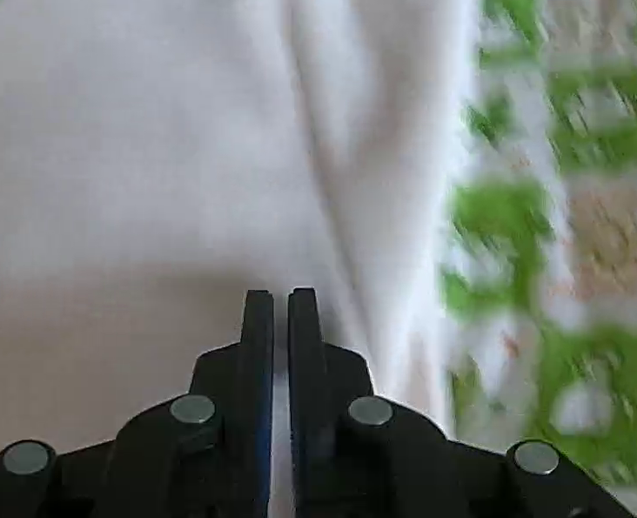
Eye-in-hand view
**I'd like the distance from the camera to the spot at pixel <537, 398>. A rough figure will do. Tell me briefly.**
I'd say 0.14 m.

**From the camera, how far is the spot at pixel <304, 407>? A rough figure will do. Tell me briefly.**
I'd say 0.09 m.

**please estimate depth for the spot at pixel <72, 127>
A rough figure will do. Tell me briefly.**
I'd say 0.17 m.

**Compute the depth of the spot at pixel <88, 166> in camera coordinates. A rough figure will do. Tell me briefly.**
0.16 m from the camera.

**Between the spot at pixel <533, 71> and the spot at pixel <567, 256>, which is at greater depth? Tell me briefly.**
It's the spot at pixel <533, 71>.

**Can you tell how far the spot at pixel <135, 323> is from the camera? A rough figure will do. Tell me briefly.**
0.15 m, roughly.

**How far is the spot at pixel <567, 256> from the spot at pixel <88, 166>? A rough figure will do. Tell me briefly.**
Straight line: 0.16 m.

